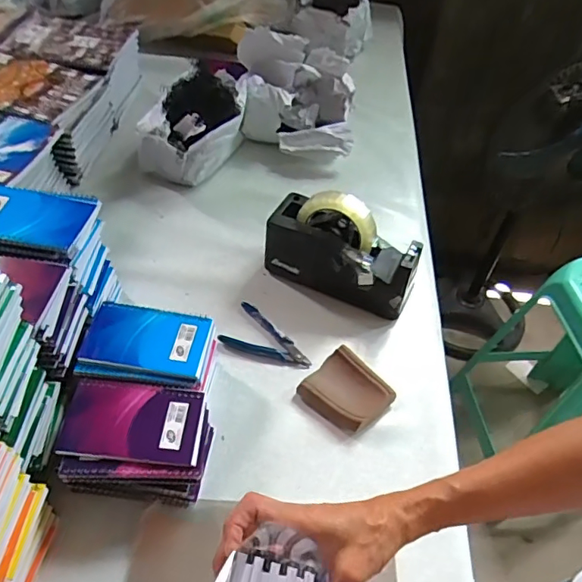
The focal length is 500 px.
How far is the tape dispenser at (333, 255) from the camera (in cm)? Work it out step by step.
Opposite edges: (267, 218), (415, 275)
Actual span ≈ 21.1 cm
Span in the image = √((415 − 267)² + (275 − 218)²) = 159 px
Depth = focal length × actual span / span in the image = 500 × 21.1 / 159 = 66.4 cm
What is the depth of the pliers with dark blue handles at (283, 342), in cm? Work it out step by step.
Opposite edges: (217, 336), (310, 365)
Actual span ≈ 12.5 cm
Span in the image = √((310 − 217)² + (365 − 336)²) = 97 px
Depth = focal length × actual span / span in the image = 500 × 12.5 / 97 = 64.4 cm
